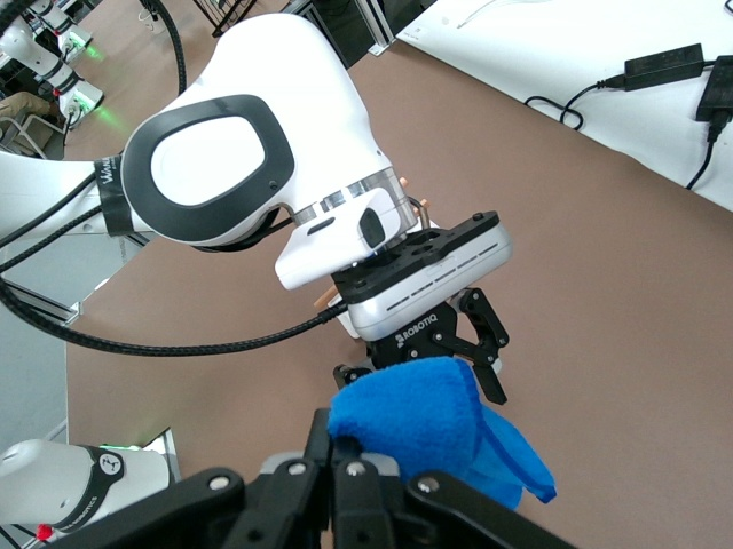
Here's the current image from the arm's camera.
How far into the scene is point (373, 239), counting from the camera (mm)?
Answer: About 305 mm.
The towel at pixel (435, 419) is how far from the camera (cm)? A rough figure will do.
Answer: About 15 cm.
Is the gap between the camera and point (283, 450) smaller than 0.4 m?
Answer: No.
